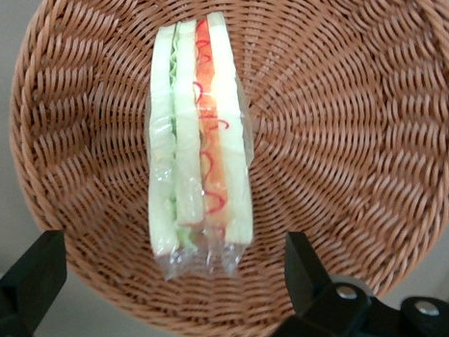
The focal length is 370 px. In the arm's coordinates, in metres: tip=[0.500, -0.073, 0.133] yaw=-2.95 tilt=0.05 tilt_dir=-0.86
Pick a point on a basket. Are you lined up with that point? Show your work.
Basket: pixel (350, 45)
Going straight down, the gripper lands at: (178, 234)
Offset right in the image ~ 0.113 m
Offset up in the image ~ 0.090 m
Image right, in the arm's axes = (cos(yaw), sin(yaw)) = (cos(-2.95), sin(-2.95)) = (-0.982, -0.190)
Image up, in the arm's axes = (-sin(yaw), cos(yaw)) = (0.190, -0.982)
Move = offset right * image right + offset up * image up = 0.113 * (-0.982, -0.190) + 0.090 * (0.190, -0.982) = (-0.094, -0.110) m
Goal = tip + move = (0.500, -0.073) + (-0.094, -0.110) = (0.406, -0.183) m
Length of the move = sqrt((-0.094)**2 + (-0.110)**2) = 0.145 m
Lined up (within 0.02 m)? 0.145 >= 0.02, so no
